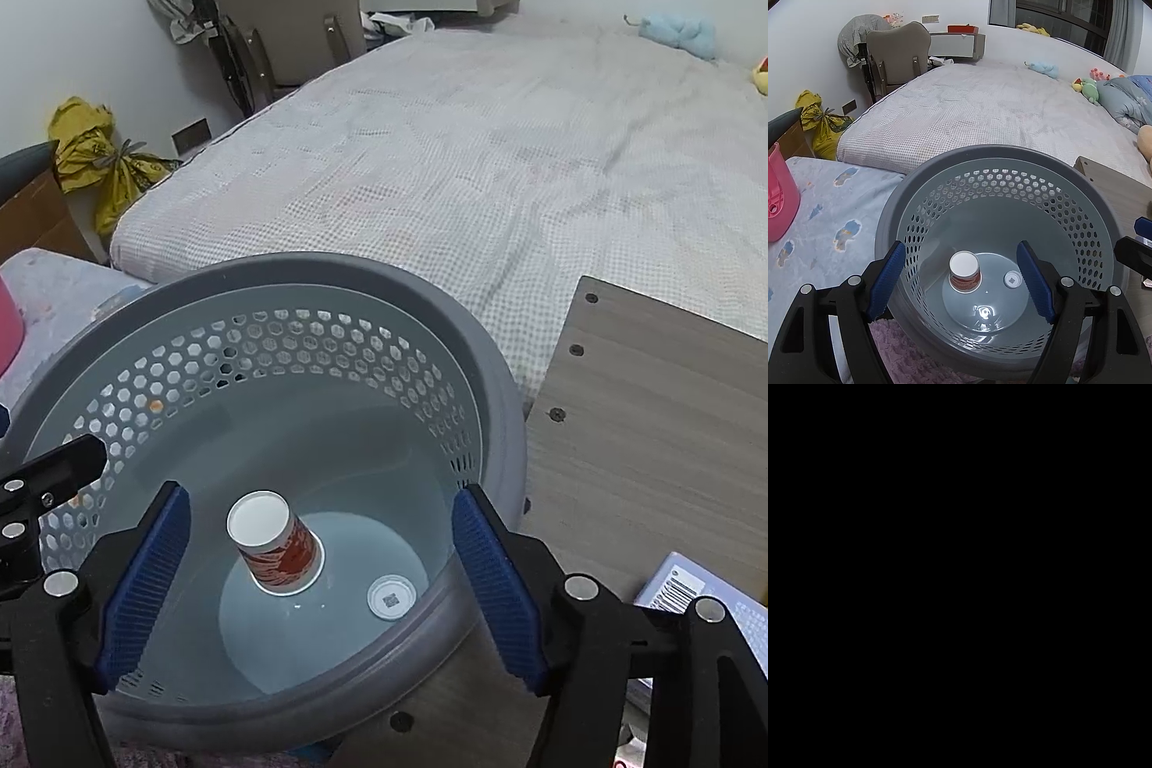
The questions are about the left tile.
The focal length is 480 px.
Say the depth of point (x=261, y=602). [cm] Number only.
38.4
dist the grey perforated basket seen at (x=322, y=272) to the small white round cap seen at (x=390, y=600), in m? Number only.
0.264
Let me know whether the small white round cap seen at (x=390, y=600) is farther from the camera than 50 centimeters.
nope
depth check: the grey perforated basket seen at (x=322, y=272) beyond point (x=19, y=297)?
nope
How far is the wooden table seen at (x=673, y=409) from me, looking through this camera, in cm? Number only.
20.5
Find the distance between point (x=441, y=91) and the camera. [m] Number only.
0.739
